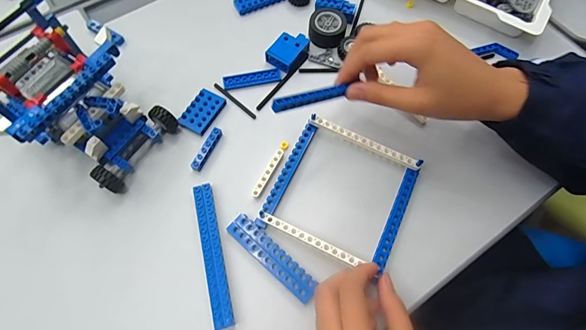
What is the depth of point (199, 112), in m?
0.370
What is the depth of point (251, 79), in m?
0.392
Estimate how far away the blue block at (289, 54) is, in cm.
40.2
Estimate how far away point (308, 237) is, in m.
0.328
